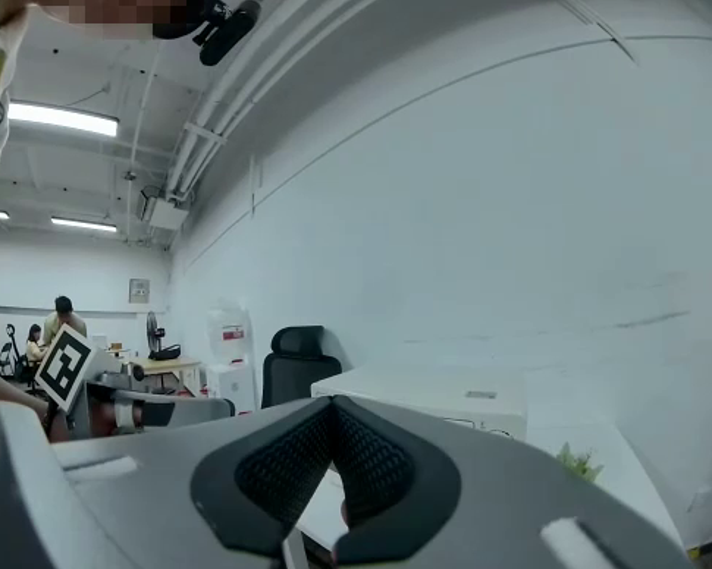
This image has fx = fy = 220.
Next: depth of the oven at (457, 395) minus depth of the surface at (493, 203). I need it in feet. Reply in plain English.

Roughly -1 foot.

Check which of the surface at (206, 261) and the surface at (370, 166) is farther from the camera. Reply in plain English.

The surface at (206, 261), by depth.

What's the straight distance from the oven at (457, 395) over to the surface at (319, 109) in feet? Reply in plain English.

6 feet

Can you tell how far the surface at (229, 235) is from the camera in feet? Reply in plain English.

The surface at (229, 235) sits about 7 feet away.

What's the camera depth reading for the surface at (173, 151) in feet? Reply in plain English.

Close to 6 feet.

